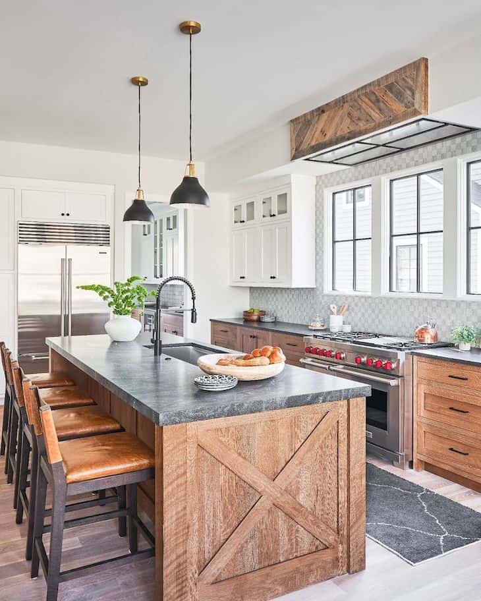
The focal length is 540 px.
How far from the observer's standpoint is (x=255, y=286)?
7.04m

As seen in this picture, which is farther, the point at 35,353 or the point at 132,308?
the point at 35,353

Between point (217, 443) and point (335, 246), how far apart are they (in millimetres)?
3962

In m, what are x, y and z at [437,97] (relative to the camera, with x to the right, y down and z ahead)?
(1.29, -1.34, 3.54)

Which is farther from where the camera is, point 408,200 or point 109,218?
point 109,218

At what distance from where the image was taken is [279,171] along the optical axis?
18.3ft

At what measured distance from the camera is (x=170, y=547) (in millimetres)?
2080

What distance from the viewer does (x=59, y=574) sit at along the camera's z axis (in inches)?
85.7

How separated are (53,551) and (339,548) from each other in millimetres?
1266

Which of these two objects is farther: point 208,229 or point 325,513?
point 208,229

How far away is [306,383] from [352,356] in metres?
1.92

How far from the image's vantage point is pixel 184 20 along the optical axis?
3199 millimetres

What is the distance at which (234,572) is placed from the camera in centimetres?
226

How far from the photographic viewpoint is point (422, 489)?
11.7 ft

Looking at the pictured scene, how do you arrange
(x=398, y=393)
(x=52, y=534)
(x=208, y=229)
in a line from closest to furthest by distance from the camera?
(x=52, y=534) < (x=398, y=393) < (x=208, y=229)

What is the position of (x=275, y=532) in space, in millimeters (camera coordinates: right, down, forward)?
(151, 1008, 2342)

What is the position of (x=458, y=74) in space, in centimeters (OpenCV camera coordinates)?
(139, -143, 342)

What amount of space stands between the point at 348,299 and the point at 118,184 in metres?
3.12

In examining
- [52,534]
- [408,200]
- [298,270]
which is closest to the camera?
[52,534]

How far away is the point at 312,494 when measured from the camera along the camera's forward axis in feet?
7.92

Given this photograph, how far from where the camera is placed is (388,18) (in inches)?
124

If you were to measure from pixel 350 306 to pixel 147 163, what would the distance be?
10.3ft

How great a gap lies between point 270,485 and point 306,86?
3.18 metres
